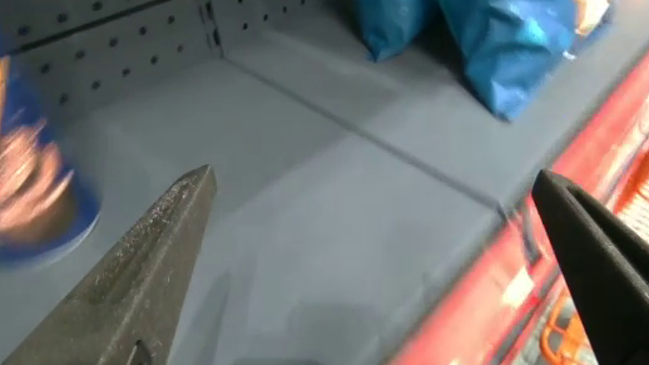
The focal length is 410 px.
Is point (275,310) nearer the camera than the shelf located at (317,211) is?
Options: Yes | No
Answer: Yes
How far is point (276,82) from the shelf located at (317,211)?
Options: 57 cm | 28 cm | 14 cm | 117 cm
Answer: 14 cm
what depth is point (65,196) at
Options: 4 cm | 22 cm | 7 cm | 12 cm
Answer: 22 cm
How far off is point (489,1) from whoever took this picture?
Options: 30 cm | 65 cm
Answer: 30 cm
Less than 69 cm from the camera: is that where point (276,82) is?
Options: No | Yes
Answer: Yes
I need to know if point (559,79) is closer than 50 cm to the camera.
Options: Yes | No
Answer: Yes
